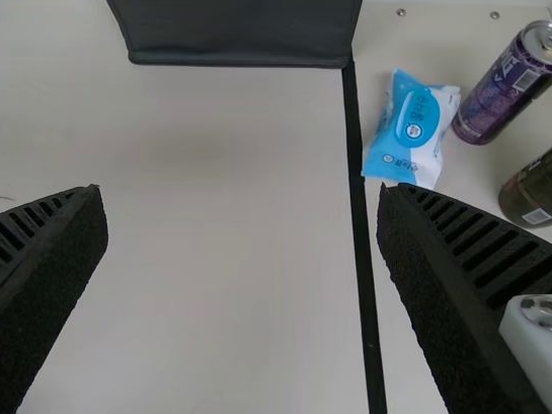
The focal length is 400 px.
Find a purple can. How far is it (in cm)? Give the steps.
Pixel: (505, 87)
Opposite edges: (494, 63), (532, 100)
Span in pixels = sqrt((532 - 494)**2 + (100 - 63)**2) = 53 px
Real span ~ 5.4 cm
Distance = focal length * real span / span in pixels = 400 * 5.4 / 53 = 40.8 cm
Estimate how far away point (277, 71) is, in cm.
54.6
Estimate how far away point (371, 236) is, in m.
0.449
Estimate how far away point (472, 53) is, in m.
0.569
